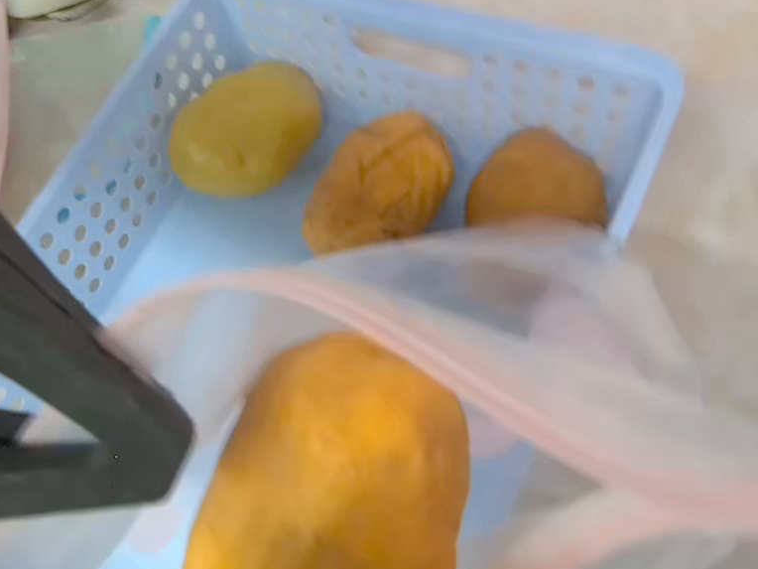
Which way should the camera pan to bring the yellow potato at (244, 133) to the centre of the view, left or right? Format: JSON
Answer:
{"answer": "left"}
To get the yellow potato out of the picture by the longest sideways route, do I slide it right or left? Format: JSON
Answer:
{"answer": "right"}
